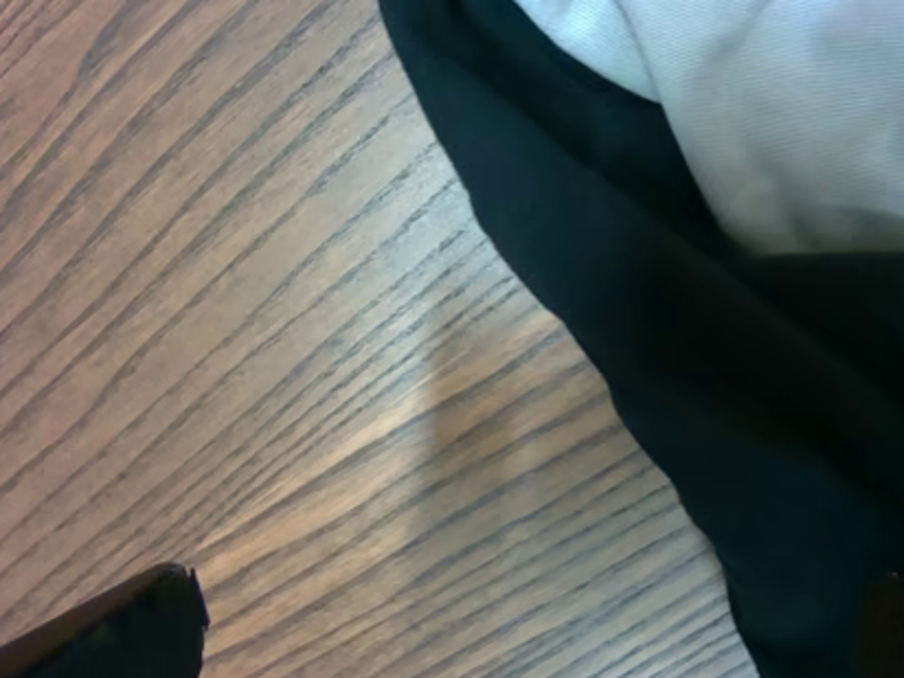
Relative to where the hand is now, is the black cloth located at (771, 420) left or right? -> right
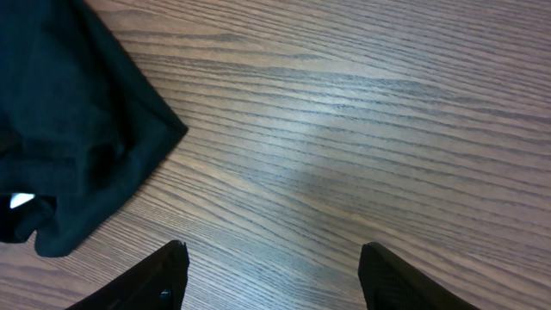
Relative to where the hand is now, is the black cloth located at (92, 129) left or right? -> left
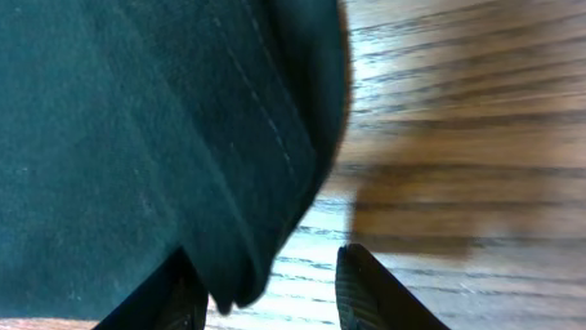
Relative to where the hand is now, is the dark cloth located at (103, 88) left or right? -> left
